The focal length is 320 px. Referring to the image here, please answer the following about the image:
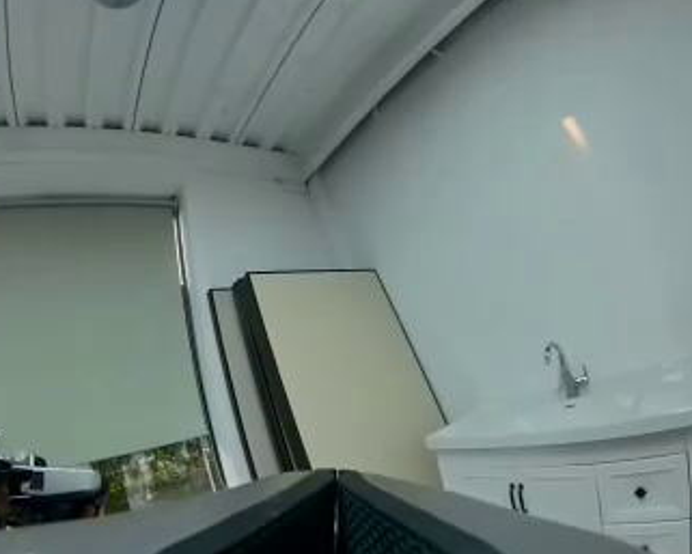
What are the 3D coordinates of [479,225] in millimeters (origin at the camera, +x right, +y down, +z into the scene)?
(711, -285, 1668)

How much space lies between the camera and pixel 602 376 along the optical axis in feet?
3.841

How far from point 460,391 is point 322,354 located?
831mm

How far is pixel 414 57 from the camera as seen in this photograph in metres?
1.757

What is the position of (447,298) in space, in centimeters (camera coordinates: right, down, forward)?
(58.5, 11.9, 182.8)

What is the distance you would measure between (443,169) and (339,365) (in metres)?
1.266

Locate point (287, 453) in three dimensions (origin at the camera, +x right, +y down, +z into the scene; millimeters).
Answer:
(-293, 877, 1463)

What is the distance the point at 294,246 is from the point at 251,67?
124.3 centimetres

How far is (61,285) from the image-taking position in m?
1.561

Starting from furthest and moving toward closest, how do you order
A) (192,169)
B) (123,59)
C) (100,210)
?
(192,169), (100,210), (123,59)

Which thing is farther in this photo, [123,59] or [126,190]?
[126,190]

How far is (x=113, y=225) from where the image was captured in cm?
188.3

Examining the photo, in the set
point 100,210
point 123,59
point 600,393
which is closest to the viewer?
point 600,393

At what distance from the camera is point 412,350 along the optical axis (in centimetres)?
199.4

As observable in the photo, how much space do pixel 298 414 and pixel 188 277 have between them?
1.188 metres

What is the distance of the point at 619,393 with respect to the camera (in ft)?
3.566

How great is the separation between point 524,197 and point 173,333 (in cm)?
212.8

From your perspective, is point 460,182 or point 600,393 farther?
point 460,182

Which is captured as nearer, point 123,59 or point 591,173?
point 591,173

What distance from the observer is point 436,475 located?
1.533 meters

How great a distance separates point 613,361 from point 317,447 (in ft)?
4.477

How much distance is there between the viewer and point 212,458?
182.8 cm

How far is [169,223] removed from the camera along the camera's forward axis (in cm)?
213.3
